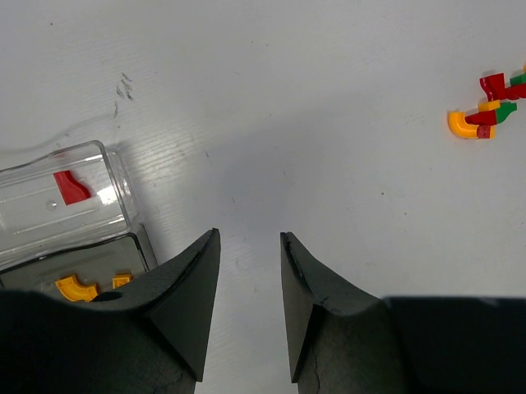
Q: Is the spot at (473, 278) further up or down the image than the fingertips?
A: down
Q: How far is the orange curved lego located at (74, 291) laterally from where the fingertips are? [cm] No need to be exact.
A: left by 18
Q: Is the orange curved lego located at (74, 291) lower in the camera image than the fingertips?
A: yes
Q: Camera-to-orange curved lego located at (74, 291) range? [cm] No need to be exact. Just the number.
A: 32
